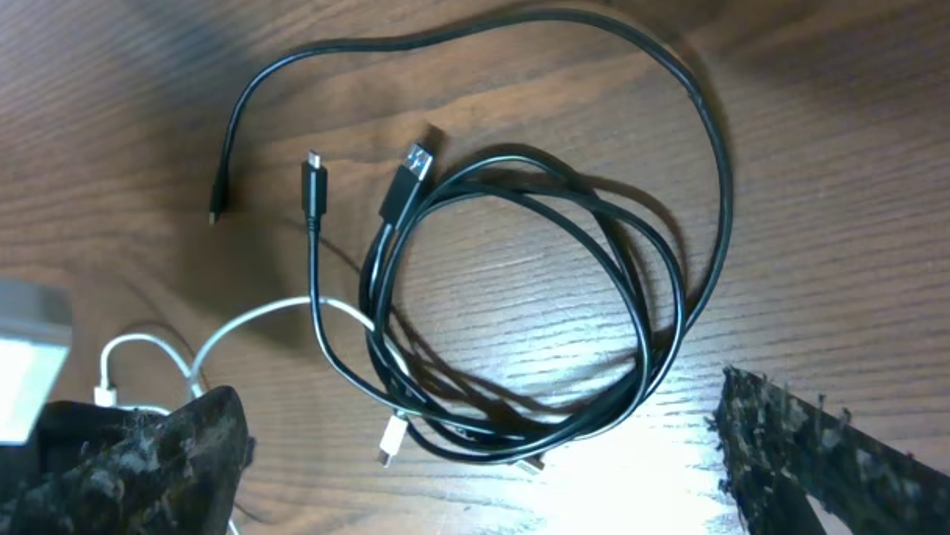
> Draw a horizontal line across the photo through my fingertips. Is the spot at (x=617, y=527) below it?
Yes.
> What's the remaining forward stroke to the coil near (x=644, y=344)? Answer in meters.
~0.099 m.
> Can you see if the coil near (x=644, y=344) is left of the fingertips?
No.
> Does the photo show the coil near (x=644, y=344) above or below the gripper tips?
Above.
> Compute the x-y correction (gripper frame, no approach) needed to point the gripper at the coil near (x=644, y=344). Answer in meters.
0.071 m to the right / 0.048 m down.
